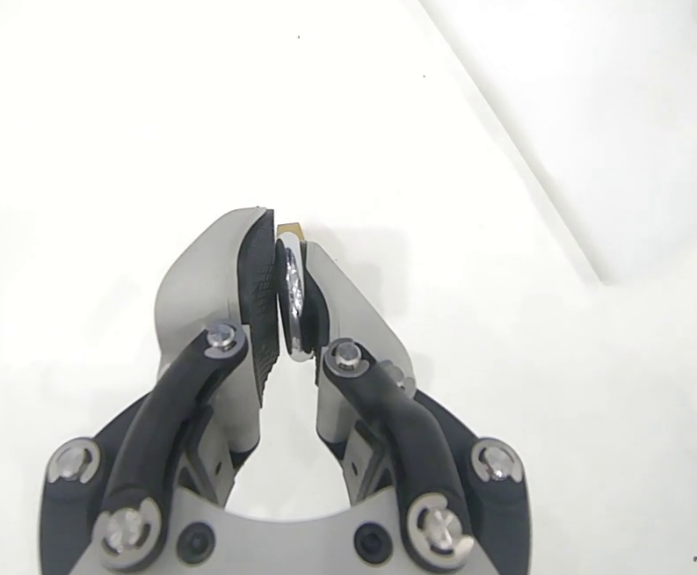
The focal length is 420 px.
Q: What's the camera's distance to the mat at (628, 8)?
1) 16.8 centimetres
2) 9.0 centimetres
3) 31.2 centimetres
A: 1)
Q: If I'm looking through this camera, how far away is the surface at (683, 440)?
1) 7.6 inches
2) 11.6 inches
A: 1)
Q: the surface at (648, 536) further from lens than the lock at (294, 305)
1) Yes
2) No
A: 1)
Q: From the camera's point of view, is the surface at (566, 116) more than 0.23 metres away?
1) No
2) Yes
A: 1)
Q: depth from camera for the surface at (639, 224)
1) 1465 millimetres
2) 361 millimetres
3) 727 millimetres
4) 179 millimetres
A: 4)
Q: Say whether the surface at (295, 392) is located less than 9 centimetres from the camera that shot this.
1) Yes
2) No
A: 2)
